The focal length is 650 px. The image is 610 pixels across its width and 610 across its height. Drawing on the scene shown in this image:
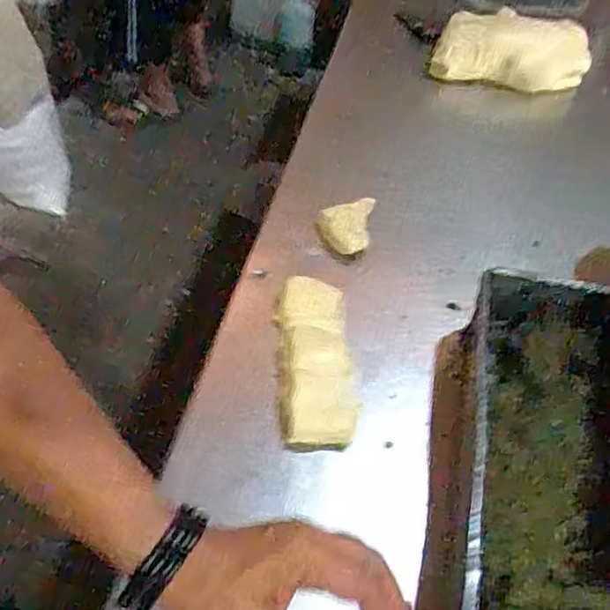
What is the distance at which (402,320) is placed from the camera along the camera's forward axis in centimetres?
61.0

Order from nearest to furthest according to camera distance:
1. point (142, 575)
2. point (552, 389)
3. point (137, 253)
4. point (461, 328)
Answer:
point (142, 575) → point (137, 253) → point (552, 389) → point (461, 328)

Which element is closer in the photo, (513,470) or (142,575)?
(142,575)

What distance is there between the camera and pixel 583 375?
526 mm

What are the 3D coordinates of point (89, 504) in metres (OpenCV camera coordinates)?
(-0.117, 0.108, 0.351)

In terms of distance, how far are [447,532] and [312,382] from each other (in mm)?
157

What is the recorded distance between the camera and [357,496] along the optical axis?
513 mm

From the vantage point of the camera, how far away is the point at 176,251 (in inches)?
18.26

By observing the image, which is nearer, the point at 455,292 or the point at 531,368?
the point at 531,368

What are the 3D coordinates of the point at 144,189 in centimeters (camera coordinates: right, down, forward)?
(-10.5, -7.6, 42.2)

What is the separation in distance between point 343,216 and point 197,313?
24.6 centimetres

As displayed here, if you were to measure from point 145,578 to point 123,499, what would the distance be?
43 millimetres

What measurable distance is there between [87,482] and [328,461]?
0.212 meters

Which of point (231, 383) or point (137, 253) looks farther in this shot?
point (231, 383)

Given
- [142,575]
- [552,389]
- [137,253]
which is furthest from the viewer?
[552,389]

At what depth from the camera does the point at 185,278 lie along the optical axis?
481 mm

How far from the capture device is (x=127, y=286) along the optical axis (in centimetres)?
49.0

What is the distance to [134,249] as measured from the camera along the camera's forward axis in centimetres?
46.9

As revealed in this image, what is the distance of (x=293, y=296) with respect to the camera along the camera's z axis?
1.973ft

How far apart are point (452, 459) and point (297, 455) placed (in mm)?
124

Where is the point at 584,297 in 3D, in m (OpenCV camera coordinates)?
(0.244, -0.007, 0.565)

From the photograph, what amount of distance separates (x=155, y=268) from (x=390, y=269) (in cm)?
27.2

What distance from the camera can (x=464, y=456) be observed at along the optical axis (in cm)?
51.5
